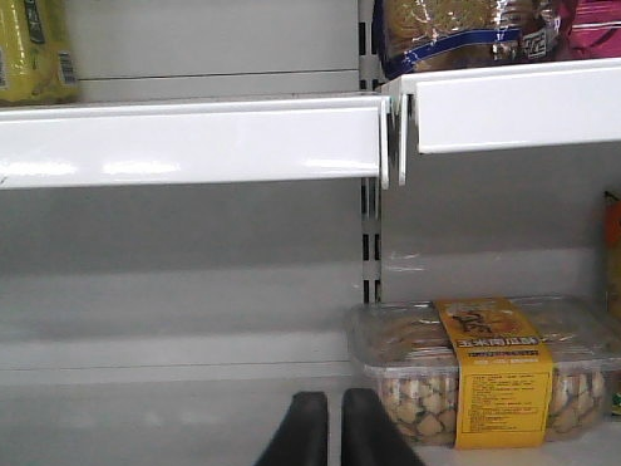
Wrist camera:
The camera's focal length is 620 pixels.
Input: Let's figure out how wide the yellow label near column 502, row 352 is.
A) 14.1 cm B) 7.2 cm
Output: B) 7.2 cm
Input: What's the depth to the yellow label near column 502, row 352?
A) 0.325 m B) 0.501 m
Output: B) 0.501 m
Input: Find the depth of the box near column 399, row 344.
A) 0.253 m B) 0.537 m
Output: B) 0.537 m
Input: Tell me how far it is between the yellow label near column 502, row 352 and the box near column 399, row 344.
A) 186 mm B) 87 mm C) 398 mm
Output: B) 87 mm
